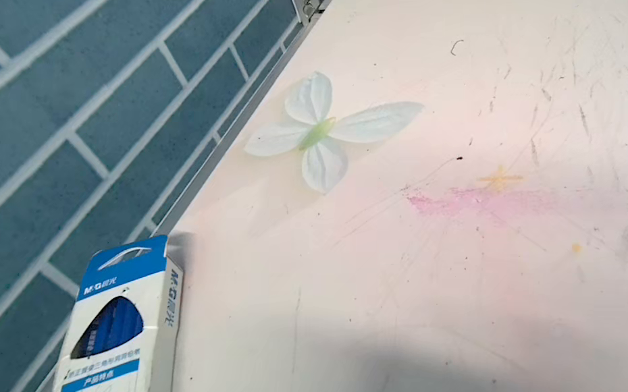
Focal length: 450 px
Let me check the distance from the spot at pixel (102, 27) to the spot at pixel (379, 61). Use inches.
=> Roughly 7.1 inches
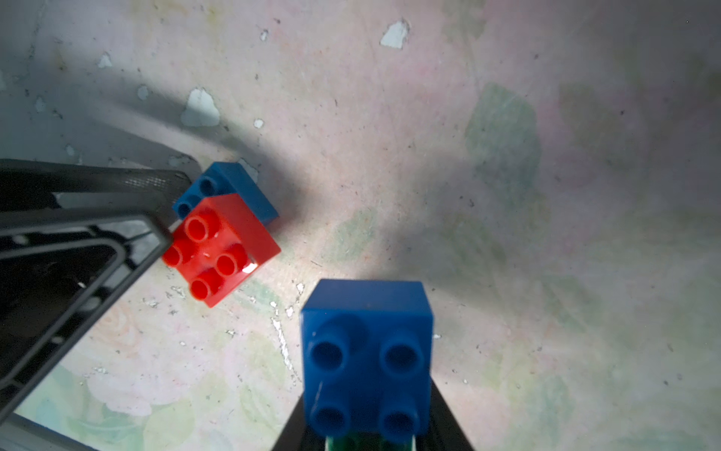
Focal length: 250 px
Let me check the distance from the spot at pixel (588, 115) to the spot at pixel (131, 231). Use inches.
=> Roughly 7.1 inches
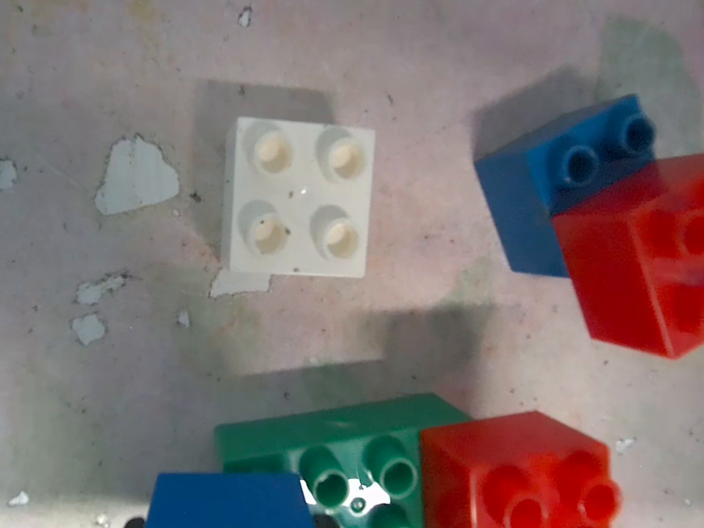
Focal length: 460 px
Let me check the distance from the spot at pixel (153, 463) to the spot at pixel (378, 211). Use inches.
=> Roughly 3.4 inches
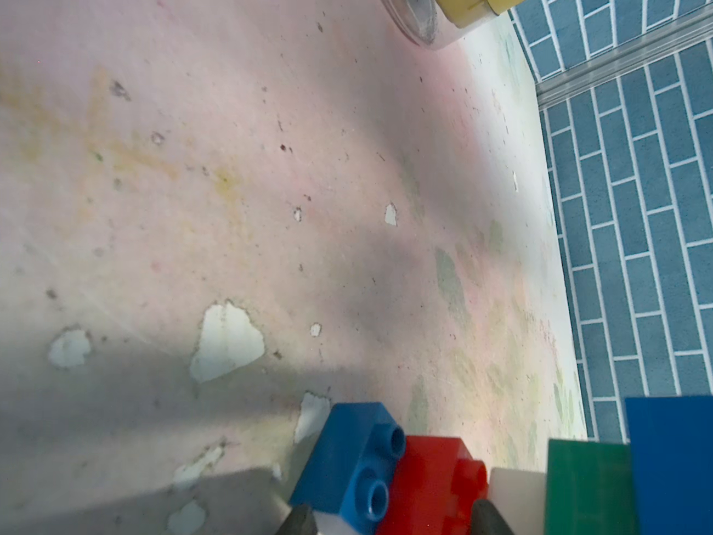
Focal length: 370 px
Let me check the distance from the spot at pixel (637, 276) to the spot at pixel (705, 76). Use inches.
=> Roughly 12.2 inches
